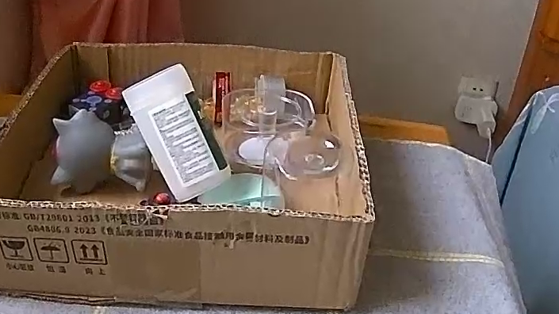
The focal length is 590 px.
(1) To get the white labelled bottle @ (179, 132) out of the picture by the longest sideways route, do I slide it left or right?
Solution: right
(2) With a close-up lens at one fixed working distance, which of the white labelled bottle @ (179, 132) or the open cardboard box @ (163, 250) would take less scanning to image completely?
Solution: the white labelled bottle
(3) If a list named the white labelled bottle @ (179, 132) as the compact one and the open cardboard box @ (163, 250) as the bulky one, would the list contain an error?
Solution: no
